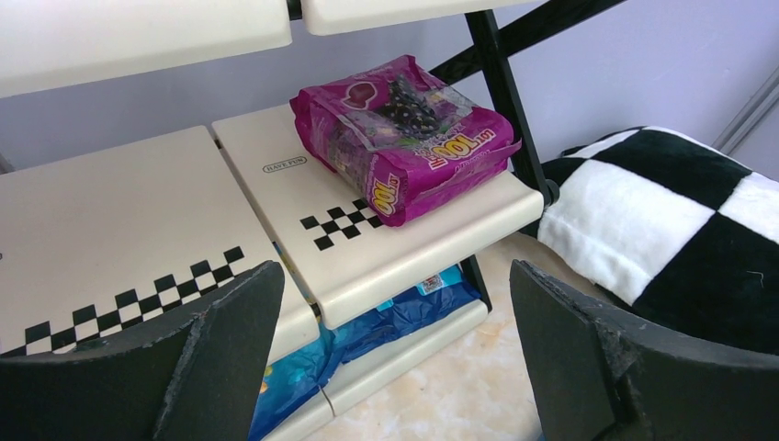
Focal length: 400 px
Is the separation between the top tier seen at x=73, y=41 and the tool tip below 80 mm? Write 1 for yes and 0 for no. 0
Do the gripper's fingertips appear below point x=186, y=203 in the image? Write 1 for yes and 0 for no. 1.
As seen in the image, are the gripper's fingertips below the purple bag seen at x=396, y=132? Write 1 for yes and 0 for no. 1.
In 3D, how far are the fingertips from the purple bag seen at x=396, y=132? Approximately 199 mm.
